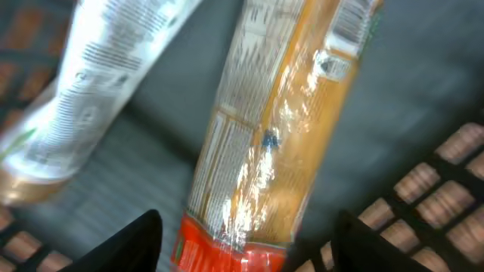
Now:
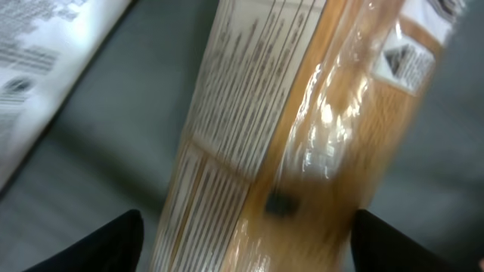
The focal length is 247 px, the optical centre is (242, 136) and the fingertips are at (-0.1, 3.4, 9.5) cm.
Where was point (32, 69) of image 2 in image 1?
[129, 69]
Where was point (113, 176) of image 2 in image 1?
[164, 140]
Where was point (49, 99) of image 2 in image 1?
[133, 86]
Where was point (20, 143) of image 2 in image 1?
[112, 116]
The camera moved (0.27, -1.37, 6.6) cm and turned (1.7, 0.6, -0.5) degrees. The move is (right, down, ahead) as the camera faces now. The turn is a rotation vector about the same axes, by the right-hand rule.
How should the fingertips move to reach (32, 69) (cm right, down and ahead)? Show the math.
Same point in image 1: (129, 69)
Lens distortion: small
Without the rotation = (129, 69) rotated by (-1.7, -0.6, 0.5) degrees = (127, 76)
Shift in x = 127 - 32 = 95 px
Pixels from centre = 127 - 242 = -115 px
Depth = (focal length × move right - pixels from centre × move ahead) / shift = (247 × 0.27 - (-115) × 6.6) / 95 = (66.69 - (-759)) / 95 = 825.69 / 95 = 8.7 cm
Right of the camera = (x - centre x) × depth / focal length = (32 - 242) × 8.7 / 247 = -7.4 cm
Down from the camera = (y - centre y) × depth / focal length = (69 - 136) × 8.7 / 247 = -2.4 cm
Offset = (right, down, depth) - fingertips = (-7.4, -2.4, 8.7) - (-0.1, 3.4, 9.5) = (-7.3, -5.8, -0.8) cm
Between the fingers? no
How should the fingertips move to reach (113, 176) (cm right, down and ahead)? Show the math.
Same point in image 1: (164, 140)
Lens distortion: small
Without the rotation = (164, 140) rotated by (-1.7, -0.6, 0.5) degrees = (161, 147)
Shift in x = 161 - 113 = 48 px
Pixels from centre = 161 - 242 = -81 px
Depth = (focal length × move right - pixels from centre × move ahead) / shift = (247 × 0.27 - (-81) × 6.6) / 48 = (66.69 - (-534.6)) / 48 = 601.29 / 48 = 12.5 cm
Right of the camera = (x - centre x) × depth / focal length = (113 - 242) × 12.5 / 247 = -6.5 cm
Down from the camera = (y - centre y) × depth / focal length = (176 - 136) × 12.5 / 247 = 2.0 cm
Offset = (right, down, depth) - fingertips = (-6.5, 2.0, 12.5) - (-0.1, 3.4, 9.5) = (-6.4, -1.4, 3.0) cm
Between the fingers? no
